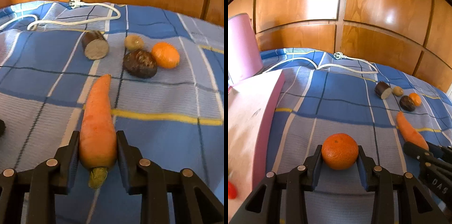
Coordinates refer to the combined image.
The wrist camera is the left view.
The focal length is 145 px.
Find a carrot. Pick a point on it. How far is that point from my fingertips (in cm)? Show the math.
Where the fingertips would meet: pixel (98, 135), depth ~ 12.9 cm
Carrot: pixel (98, 120), depth ~ 11.0 cm
Ahead = object depth - fingertip depth = 11.0 - 12.9 = -1.9 cm
Right of the fingertips ~ -0.1 cm
Down from the fingertips ~ -1.8 cm
Total distance = sqrt(ahead**2 + right**2 + down**2) = sqrt((-1.9)**2 + (-0.1)**2 + (-1.8)**2) = 2.6 cm
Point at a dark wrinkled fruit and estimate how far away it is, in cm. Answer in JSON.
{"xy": [139, 67], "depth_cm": 15.6}
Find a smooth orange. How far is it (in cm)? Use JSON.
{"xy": [166, 55], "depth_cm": 16.0}
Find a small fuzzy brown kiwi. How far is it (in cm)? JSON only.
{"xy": [133, 42], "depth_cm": 18.8}
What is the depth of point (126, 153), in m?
0.086
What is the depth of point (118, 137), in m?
0.104
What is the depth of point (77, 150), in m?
0.097
